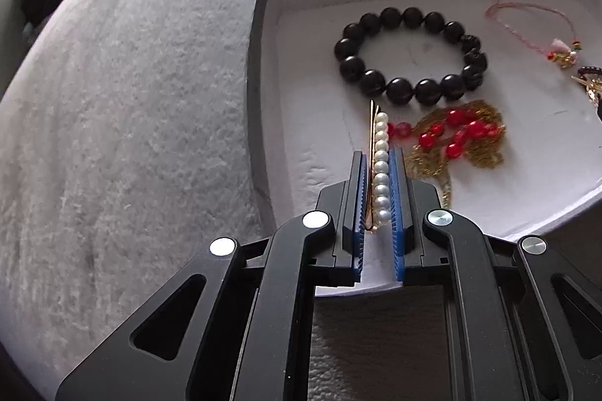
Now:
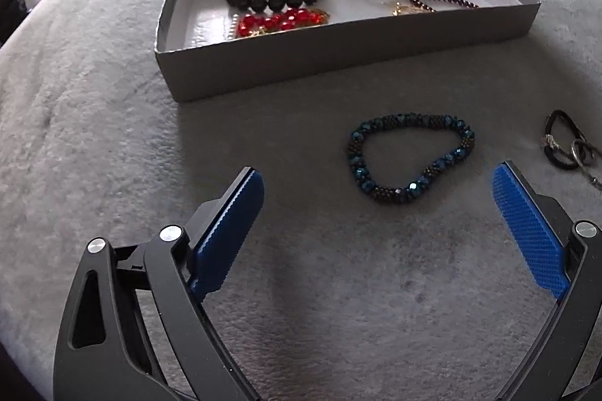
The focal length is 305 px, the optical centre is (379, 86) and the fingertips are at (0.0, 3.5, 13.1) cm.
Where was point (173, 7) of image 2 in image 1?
[259, 89]
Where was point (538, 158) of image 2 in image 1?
out of view
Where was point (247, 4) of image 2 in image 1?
[379, 89]
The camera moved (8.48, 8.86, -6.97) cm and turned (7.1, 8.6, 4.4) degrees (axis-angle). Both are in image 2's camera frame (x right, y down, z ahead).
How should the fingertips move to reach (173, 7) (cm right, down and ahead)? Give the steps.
Same point in image 1: (259, 89)
Lens distortion: too large to triangulate
Estimated depth: about 18.6 cm
Right of the camera: about -15.6 cm
Down from the camera: about -6.0 cm
From the fingertips = (right, down, depth) - fingertips = (-15.6, -6.0, 18.6) - (0.0, 3.5, 13.1) = (-15.6, -9.5, 5.5) cm
Between the fingers? no
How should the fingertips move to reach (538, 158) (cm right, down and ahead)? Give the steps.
Same point in image 1: out of view, so can't triangulate
Estimated depth: about 15.3 cm
Right of the camera: about 9.0 cm
Down from the camera: about 4.1 cm
From the fingertips = (right, down, depth) - fingertips = (9.0, 4.1, 15.3) - (0.0, 3.5, 13.1) = (9.0, 0.6, 2.2) cm
Between the fingers? no
